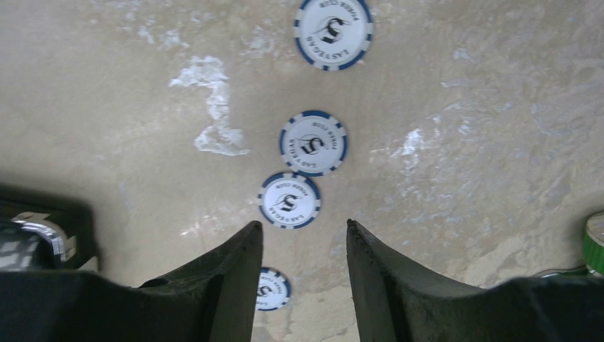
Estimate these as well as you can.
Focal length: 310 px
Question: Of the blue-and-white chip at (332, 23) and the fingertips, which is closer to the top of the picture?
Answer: The blue-and-white chip at (332, 23)

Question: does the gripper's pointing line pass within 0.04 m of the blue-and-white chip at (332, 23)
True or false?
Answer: False

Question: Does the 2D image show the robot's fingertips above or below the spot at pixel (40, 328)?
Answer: Above

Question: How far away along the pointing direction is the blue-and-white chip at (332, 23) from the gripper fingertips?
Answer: 0.080 m

